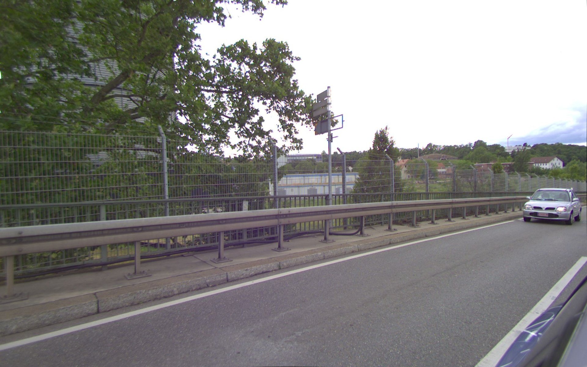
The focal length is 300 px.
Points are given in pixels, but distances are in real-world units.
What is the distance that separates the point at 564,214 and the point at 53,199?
1626 cm

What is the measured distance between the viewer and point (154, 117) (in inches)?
295

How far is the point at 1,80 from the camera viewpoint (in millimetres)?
5058

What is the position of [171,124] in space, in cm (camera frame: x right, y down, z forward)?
(-284, -128, 729)

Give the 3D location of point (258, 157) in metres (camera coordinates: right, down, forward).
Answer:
(-1.27, -0.89, 12.31)

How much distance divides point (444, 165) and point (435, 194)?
1.59 m

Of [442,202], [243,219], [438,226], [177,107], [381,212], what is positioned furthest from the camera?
[442,202]

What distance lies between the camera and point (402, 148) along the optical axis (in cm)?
1406

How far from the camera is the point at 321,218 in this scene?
21.6 feet

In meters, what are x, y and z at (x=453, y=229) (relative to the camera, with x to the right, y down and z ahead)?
(5.22, 1.52, 9.67)

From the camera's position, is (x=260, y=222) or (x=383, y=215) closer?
(x=260, y=222)

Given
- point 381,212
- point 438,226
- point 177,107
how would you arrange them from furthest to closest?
point 438,226
point 381,212
point 177,107

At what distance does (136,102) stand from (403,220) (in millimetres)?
8686

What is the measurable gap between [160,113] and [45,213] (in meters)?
3.96

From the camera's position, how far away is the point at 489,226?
10.8m

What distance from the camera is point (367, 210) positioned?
768cm

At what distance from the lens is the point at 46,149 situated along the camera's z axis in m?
5.05

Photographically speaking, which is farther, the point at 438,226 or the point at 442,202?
the point at 442,202

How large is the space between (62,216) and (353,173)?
691 centimetres

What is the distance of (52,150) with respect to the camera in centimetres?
494

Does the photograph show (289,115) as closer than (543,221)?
Yes

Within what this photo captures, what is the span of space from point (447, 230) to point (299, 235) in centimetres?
2189

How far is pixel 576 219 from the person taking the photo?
12035 mm
